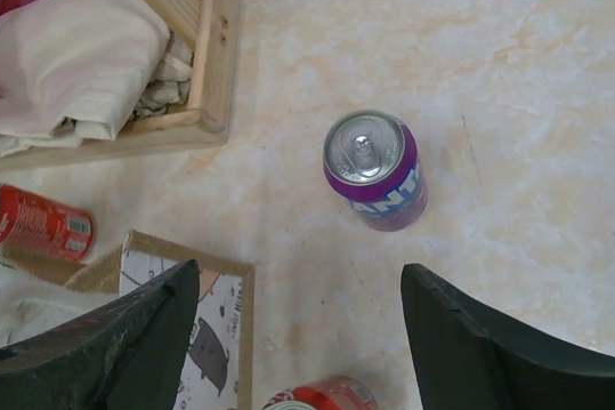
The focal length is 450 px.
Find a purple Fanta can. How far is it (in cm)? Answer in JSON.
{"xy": [371, 150], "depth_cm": 29.0}
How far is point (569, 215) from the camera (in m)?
0.347
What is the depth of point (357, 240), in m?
0.395
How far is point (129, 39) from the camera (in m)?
0.456
